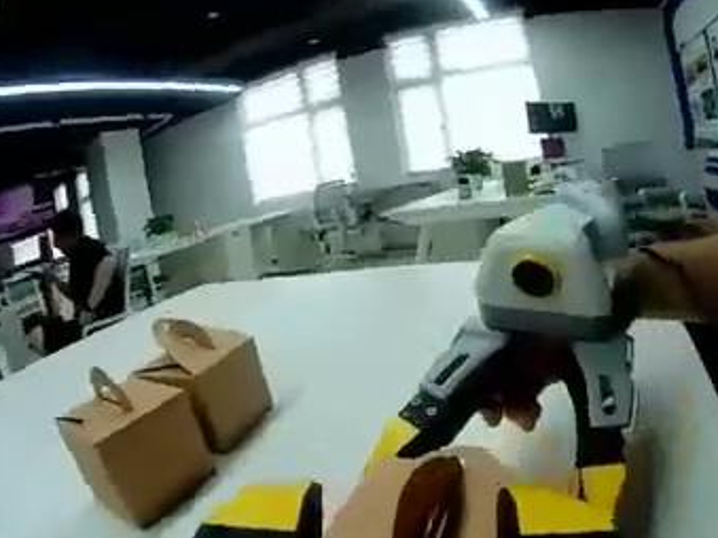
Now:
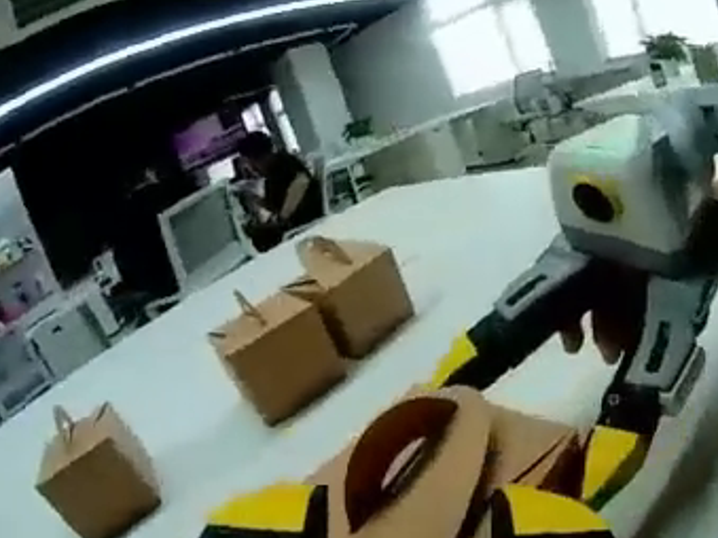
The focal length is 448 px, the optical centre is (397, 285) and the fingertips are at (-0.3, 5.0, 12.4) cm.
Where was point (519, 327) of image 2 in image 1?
[449, 404]
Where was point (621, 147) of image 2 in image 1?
[562, 228]
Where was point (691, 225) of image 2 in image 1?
[611, 296]
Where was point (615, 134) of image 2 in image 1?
[551, 218]
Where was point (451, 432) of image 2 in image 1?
[463, 490]
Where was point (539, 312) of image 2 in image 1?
[467, 389]
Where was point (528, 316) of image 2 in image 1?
[458, 393]
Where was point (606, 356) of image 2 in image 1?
[522, 426]
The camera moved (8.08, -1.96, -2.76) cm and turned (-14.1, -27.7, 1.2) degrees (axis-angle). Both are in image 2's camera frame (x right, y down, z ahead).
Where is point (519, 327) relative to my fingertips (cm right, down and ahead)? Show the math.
Same point in image 1: (449, 404)
Lens distortion: small
Corrected for the turn = (449, 404) rotated by (14.1, 27.7, -1.2) degrees = (698, 297)
Shift in x = 698 - 519 = 179 px
Pixels from centre = 698 - 397 = 301 px
Depth = (focal length · move right - pixels from centre · move ahead) / shift = (448 · 8.08 - 301 · (-2.76)) / 179 = (3619.84 - (-830.76)) / 179 = 4450.6 / 179 = 24.9 cm
Right of the camera ≈ 7.0 cm
Down from the camera ≈ 2.4 cm
Offset = (right, down, depth) - fingertips = (7.0, 2.4, 24.9) - (-0.3, 5.0, 12.4) = (7.3, -2.6, 12.5) cm
Between the fingers? no
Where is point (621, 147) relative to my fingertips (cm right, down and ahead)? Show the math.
Same point in image 1: (562, 228)
Lens distortion: large, but it mostly cancels out here
Corrected for the turn = (562, 228) rotated by (14.1, 27.7, -1.2) degrees = (925, 47)
Shift in x = 925 - 621 = 304 px
Pixels from centre = 925 - 397 = 528 px
Depth = (focal length · move right - pixels from centre · move ahead) / shift = (448 · 8.08 - 528 · (-2.76)) / 304 = (3619.84 - (-1457.28)) / 304 = 5077.12 / 304 = 16.7 cm
Right of the camera ≈ 9.5 cm
Down from the camera ≈ -5.9 cm
Offset = (right, down, depth) - fingertips = (9.5, -5.9, 16.7) - (-0.3, 5.0, 12.4) = (9.8, -10.9, 4.3) cm
Between the fingers? no
